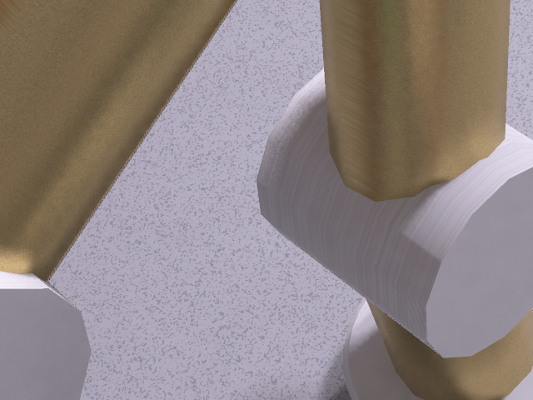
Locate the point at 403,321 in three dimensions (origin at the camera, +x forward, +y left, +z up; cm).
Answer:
(68.5, -6.0, -5.3)

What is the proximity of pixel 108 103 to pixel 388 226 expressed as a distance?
17.9 centimetres

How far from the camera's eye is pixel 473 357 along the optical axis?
76.4cm

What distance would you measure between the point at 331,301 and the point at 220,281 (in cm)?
7.2

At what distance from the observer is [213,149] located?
993mm

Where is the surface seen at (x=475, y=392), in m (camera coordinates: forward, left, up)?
(0.789, -0.105, -0.096)

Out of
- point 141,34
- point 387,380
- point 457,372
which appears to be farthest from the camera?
point 387,380

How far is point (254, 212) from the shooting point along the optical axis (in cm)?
95.6

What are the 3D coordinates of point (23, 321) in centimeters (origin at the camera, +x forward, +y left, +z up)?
(55.4, 8.5, -4.3)

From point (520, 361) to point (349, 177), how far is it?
17.1cm

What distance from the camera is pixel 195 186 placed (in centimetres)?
98.0

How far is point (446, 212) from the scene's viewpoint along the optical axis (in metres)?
0.656

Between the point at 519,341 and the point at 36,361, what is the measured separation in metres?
0.295

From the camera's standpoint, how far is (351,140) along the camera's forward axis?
662 millimetres

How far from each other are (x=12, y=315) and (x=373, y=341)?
32.8cm

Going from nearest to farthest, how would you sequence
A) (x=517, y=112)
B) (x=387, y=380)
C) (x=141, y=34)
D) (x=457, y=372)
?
(x=141, y=34) < (x=457, y=372) < (x=387, y=380) < (x=517, y=112)

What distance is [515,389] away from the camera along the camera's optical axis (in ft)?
2.631

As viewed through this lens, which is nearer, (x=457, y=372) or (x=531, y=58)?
(x=457, y=372)

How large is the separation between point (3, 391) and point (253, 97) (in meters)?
0.471

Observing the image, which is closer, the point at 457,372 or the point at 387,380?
the point at 457,372

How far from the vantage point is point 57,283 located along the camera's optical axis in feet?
3.166

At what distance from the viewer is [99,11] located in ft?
1.699
